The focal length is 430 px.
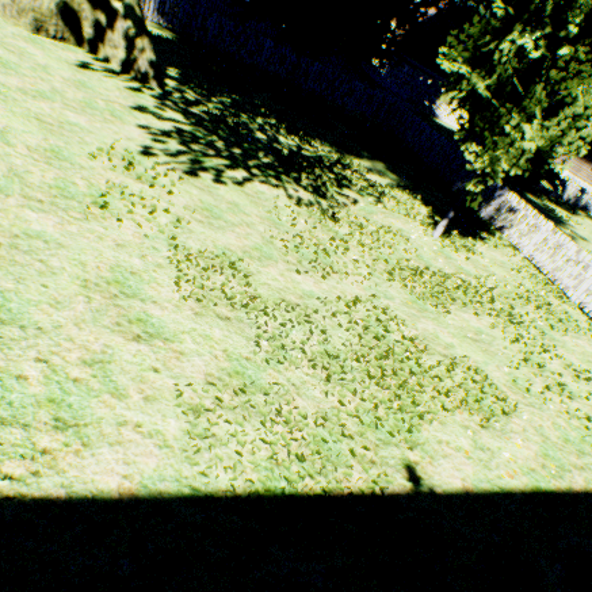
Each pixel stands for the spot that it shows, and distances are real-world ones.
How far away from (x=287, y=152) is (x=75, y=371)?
11.1 meters

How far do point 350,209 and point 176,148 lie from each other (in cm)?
438

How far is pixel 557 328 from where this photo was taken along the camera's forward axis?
1107cm

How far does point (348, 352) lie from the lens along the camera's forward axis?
640 cm

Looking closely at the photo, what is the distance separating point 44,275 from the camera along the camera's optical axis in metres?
5.04

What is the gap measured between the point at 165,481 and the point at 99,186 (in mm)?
5278

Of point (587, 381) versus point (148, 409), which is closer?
point (148, 409)

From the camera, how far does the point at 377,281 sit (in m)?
8.79

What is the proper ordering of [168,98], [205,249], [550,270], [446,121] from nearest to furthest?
[205,249] → [168,98] → [550,270] → [446,121]

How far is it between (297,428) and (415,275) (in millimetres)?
5923

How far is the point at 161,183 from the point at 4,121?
266cm

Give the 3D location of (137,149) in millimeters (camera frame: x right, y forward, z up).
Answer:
(-3176, 8936, 2883)

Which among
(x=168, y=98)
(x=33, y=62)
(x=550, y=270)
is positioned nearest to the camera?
(x=33, y=62)

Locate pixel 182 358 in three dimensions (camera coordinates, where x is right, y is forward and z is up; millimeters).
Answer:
(-1315, 4929, -731)

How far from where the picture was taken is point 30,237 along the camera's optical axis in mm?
5468

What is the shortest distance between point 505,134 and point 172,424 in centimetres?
1070

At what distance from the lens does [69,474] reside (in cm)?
338

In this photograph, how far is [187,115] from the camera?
12021mm

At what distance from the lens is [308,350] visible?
19.8 ft

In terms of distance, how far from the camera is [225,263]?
22.5ft

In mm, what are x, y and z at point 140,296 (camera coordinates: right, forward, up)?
(-1973, 5471, -17)

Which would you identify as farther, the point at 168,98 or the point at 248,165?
the point at 168,98

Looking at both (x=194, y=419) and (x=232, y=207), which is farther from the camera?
(x=232, y=207)
